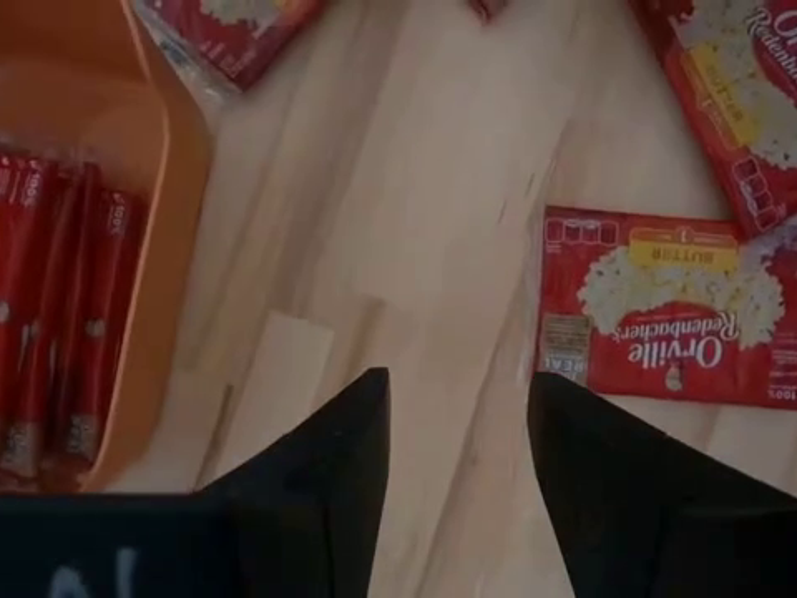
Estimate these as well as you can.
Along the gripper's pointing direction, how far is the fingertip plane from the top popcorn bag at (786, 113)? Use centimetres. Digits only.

22

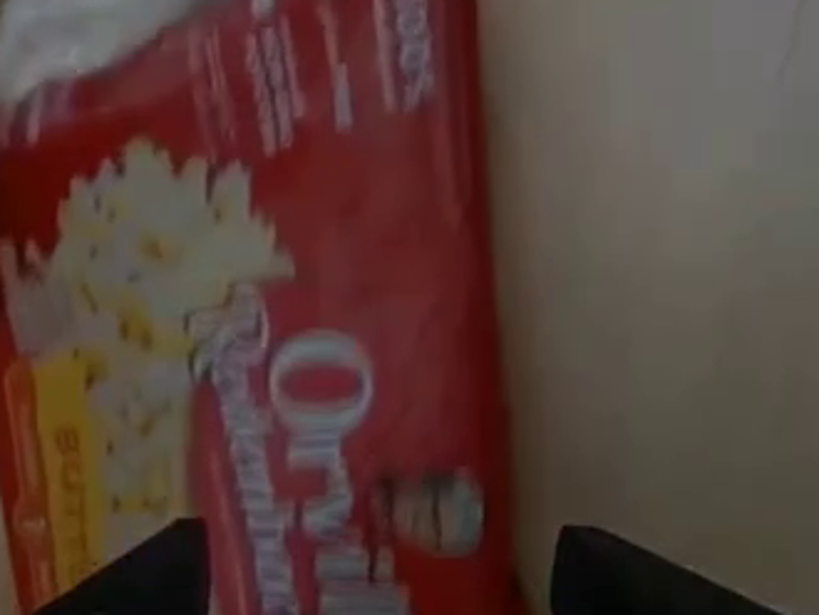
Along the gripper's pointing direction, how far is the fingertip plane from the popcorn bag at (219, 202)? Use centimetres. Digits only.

4

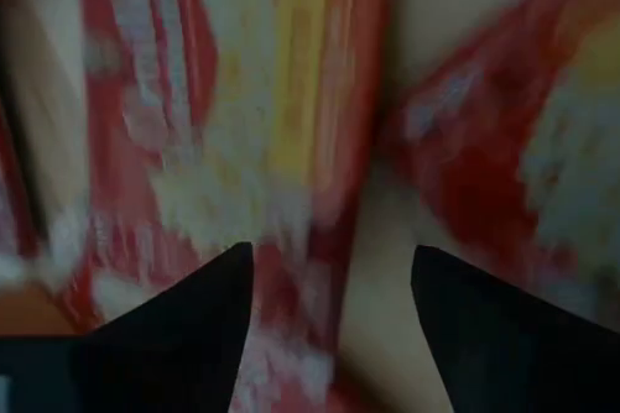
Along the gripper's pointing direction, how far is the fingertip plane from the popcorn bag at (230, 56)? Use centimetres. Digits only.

4

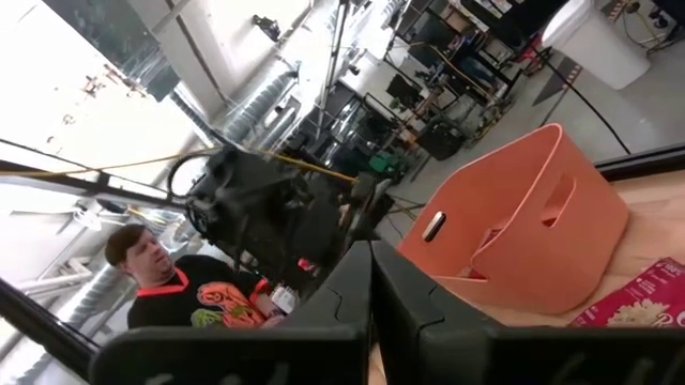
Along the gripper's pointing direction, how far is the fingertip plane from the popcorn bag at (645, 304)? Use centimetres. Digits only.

13

